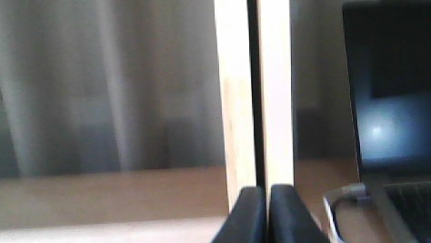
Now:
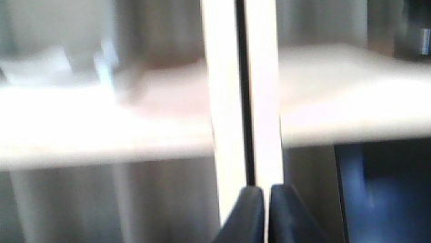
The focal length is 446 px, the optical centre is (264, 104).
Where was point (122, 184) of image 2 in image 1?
[114, 73]
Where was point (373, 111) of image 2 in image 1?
out of view
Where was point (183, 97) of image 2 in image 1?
out of view
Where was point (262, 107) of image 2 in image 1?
out of view
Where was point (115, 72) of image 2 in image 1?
out of view
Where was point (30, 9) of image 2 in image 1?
out of view
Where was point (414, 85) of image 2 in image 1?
out of view
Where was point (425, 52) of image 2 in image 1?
out of view
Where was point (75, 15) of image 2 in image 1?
out of view
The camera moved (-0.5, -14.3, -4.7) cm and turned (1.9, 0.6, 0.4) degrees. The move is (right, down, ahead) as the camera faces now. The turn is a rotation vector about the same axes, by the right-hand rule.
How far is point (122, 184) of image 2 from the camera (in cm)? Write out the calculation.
Match in image 1: (114, 73)
Lens distortion: small
With the camera's turn undone = (114, 73) rotated by (-1.9, -0.6, -0.4) degrees = (109, 89)
Disparity in y = 89 - 184 = -95 px
Pixels from centre = 89 - 104 = -15 px
Depth = (focal length * move down - pixels from centre * move ahead) / disparity = (446 * (-14.3) - (-15) * (-4.7)) / (-95) = (-6377.8 - 70.5) / (-95) = -6448.3 / (-95) = 67.9 cm
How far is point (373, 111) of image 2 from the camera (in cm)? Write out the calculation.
Match in image 1: out of view, so can't triangulate
Estimated depth ≈ 29.8 cm
